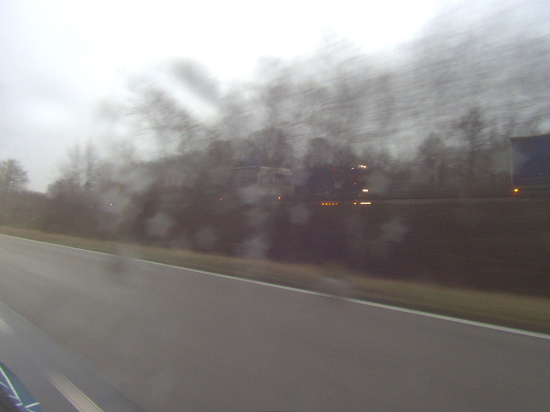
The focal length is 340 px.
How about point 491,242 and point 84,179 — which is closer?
point 491,242

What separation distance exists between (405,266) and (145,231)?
14.4m

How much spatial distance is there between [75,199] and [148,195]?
12.7m

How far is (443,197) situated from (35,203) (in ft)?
138

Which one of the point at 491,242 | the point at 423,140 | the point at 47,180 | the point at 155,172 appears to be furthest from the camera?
the point at 47,180

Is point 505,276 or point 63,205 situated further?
point 63,205

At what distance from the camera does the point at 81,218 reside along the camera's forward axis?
96.4ft

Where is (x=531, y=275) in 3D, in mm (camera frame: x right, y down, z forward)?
(5791, 1524, 7722)

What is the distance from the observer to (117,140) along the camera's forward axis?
3370cm

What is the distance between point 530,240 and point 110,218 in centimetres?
2178

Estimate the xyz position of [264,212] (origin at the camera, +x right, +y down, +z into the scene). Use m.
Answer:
(-0.38, 0.24, 12.77)

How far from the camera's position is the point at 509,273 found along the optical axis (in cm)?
749

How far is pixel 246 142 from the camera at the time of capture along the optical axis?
584 inches

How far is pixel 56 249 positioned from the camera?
13479mm

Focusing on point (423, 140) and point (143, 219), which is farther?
point (143, 219)

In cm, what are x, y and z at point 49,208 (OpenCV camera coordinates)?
(-2004, 24, 3057)

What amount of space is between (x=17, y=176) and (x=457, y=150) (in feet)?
250

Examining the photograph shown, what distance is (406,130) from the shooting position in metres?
11.5

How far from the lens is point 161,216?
18.0 m

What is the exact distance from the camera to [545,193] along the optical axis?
8.02 metres

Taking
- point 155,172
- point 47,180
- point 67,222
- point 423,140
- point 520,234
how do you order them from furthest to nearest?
point 47,180
point 67,222
point 155,172
point 423,140
point 520,234

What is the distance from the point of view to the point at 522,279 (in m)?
7.70

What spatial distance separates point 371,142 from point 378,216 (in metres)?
2.52
